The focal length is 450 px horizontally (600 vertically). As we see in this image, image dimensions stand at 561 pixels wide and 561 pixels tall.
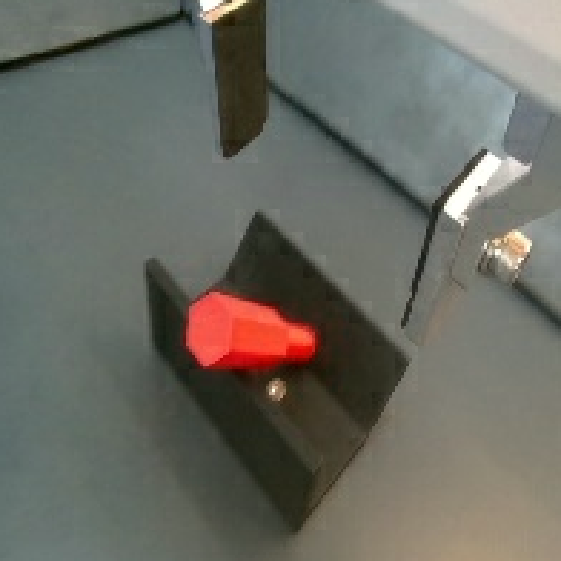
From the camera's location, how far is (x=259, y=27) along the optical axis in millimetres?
147

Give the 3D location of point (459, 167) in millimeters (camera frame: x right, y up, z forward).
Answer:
(148, 70, 367)

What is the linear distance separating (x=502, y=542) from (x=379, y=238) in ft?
0.602

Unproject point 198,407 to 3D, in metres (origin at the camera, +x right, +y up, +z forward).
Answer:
(-0.045, -0.053, 0.248)

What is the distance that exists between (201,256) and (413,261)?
16.0cm

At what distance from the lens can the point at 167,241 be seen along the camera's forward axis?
31.7 centimetres

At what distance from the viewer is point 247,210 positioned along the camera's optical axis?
34.9 cm

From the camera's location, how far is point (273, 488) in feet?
0.711

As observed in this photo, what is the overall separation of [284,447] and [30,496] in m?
0.123

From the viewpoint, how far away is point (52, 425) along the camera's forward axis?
231mm

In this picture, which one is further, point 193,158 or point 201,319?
point 193,158

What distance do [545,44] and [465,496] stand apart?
0.220 m

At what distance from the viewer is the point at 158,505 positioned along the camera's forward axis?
216 millimetres

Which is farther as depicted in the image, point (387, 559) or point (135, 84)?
point (135, 84)

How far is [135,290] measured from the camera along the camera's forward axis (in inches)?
11.37

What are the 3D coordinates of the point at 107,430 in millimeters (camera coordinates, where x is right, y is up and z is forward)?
(-90, -59, 234)

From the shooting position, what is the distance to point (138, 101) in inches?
16.19

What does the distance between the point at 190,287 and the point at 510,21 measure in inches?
9.90

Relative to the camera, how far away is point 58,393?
241 mm

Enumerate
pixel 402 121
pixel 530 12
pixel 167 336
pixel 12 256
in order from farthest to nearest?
pixel 402 121
pixel 12 256
pixel 167 336
pixel 530 12

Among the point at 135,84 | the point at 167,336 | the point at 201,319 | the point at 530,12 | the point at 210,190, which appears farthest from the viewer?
the point at 135,84

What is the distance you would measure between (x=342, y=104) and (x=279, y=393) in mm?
252

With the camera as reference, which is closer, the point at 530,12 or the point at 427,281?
the point at 530,12
